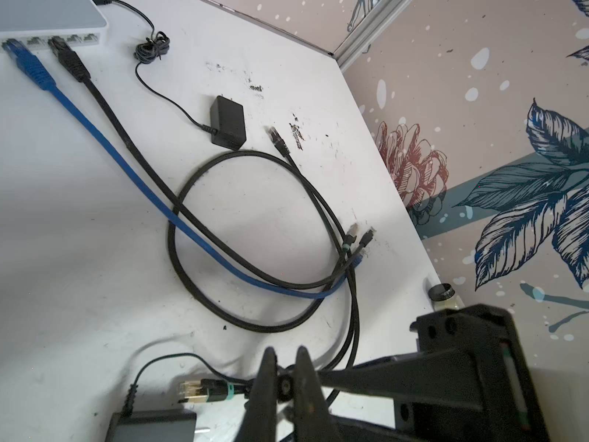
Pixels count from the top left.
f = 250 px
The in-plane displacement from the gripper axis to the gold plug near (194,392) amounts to 0.065 meters to the left and 0.105 meters down.
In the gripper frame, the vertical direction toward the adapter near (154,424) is down.
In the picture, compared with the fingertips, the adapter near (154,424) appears lower.
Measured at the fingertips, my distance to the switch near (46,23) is 0.298 meters.
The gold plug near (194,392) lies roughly 0.134 meters from the fingertips.
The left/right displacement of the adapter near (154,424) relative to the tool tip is 0.079 meters to the left.
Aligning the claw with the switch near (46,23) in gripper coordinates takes 0.192 meters to the left and 0.128 meters up.
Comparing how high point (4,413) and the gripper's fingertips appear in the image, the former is lower.
